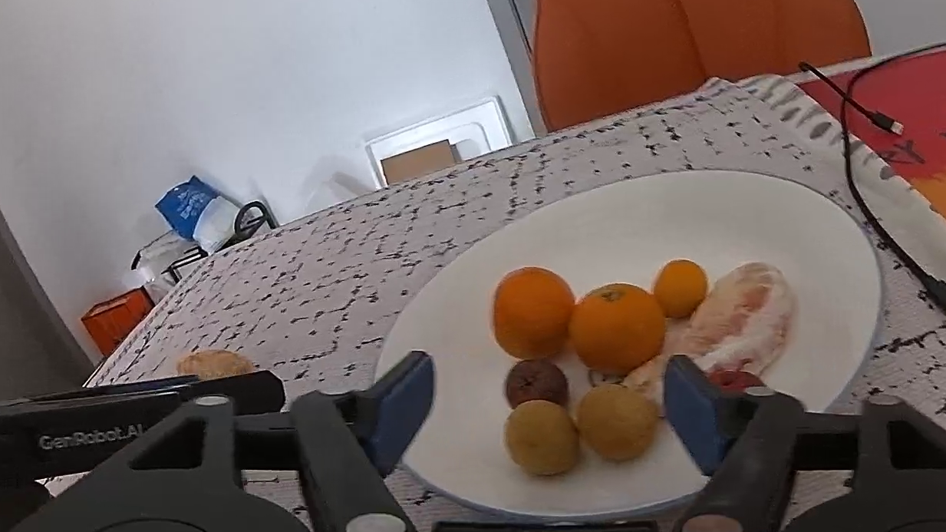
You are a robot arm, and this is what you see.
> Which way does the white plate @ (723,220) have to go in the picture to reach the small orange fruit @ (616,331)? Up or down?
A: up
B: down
B
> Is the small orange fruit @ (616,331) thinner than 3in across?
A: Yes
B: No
A
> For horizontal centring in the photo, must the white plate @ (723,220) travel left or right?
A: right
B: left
B
